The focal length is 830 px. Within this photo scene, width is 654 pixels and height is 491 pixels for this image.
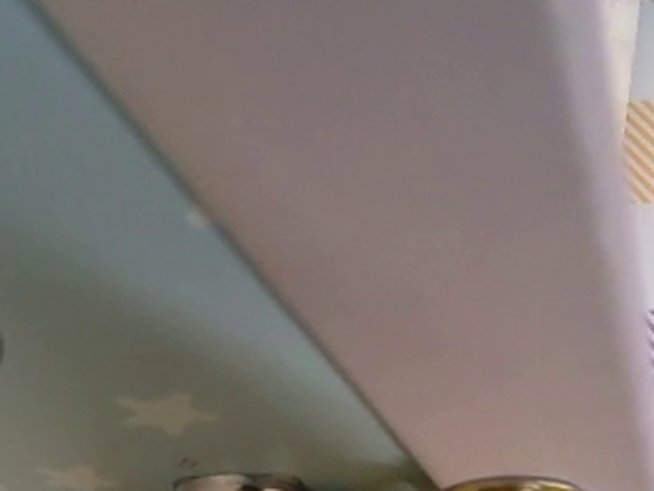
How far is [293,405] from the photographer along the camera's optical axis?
0.070 metres

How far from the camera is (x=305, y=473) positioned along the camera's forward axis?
0.079 metres

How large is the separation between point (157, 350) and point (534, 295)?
0.029 m

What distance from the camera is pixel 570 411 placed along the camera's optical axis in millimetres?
67

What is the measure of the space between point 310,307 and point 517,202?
0.054 ft

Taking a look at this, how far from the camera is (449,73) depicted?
4.4 centimetres

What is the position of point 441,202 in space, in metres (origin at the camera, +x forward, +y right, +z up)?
(0.051, 0.007, 0.002)

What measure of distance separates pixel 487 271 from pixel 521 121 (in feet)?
0.040

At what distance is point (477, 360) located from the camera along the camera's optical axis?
0.205 feet

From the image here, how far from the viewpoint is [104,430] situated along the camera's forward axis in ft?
0.252

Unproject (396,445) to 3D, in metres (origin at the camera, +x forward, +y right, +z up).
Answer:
(0.073, 0.006, -0.018)

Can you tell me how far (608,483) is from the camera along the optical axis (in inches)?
3.01

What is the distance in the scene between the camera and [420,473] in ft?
0.258

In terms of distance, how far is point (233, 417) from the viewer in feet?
0.237

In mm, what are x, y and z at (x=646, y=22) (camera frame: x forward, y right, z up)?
(753, 266, 184)
